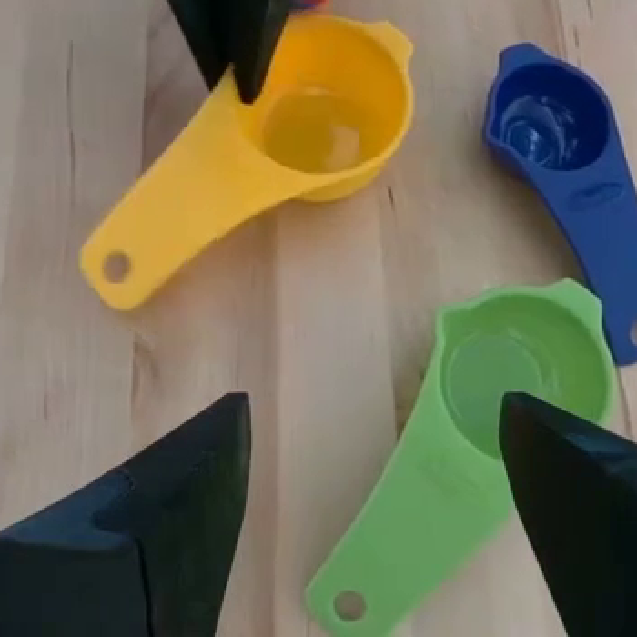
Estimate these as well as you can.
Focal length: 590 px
With only rightward moves allowed in the camera's view, which of the yellow measuring cup at <303, 144> or the dark blue cup at <548, 128> should be moved to close the gap between them?

the yellow measuring cup

Would nudging the dark blue cup at <548, 128> rightward in the camera's view give it more room from the yellow measuring cup at <303, 144>?

yes

If this image is rotated 90 degrees counterclockwise, would the green measuring cup at <521, 337> end up above or below the gripper?

above

If you stood where the camera is, facing the same way, which way, right or left, would you turn your head to look straight at the green measuring cup at <521, 337>?

right

